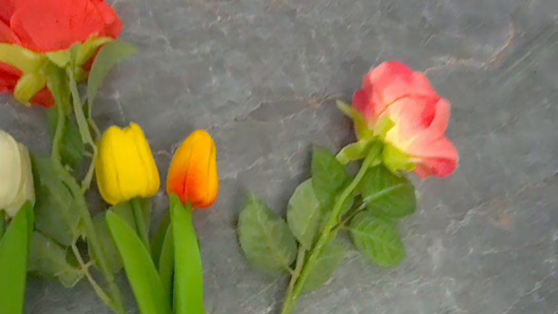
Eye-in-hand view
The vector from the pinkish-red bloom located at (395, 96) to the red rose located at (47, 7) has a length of 230 millimetres.
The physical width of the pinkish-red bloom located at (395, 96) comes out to 47 millimetres.
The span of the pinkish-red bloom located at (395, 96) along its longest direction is 88 millimetres.
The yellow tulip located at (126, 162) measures 33 millimetres across.
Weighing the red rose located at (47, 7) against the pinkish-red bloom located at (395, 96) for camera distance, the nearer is the red rose.
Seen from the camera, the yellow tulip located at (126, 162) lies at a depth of 259 millimetres.
